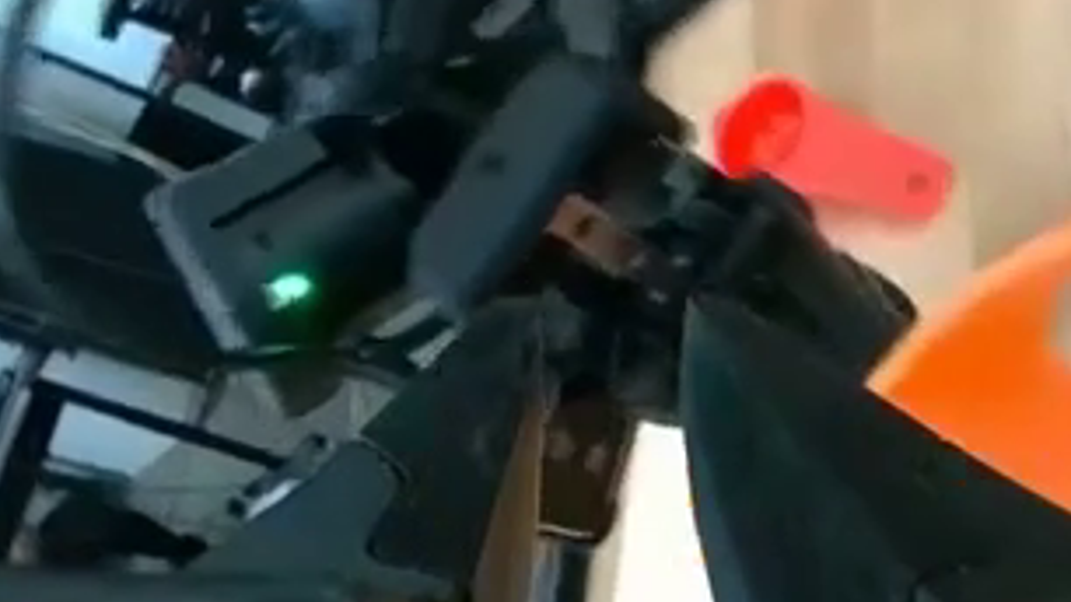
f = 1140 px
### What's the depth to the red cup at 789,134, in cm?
About 53.0 cm

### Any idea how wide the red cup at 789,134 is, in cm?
About 4.3 cm

